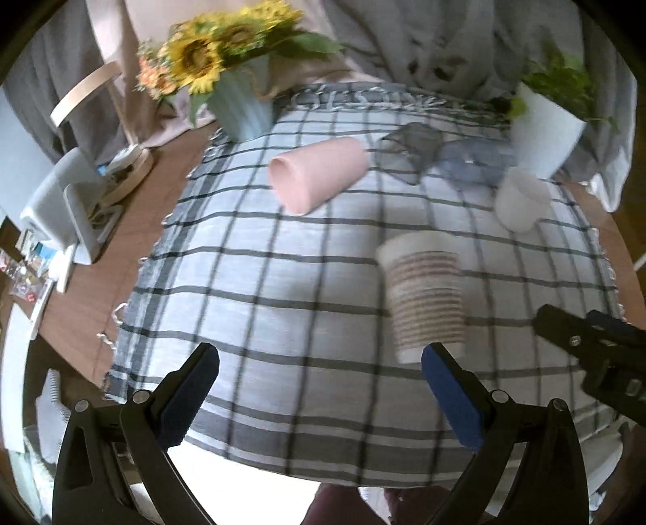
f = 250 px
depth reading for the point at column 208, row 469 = 0.16 m.
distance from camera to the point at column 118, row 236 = 0.33 m.
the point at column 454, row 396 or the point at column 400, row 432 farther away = The point at column 400, row 432.
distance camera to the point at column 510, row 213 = 0.22 m.
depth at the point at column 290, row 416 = 0.18 m.
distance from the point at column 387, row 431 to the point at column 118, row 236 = 0.49 m.
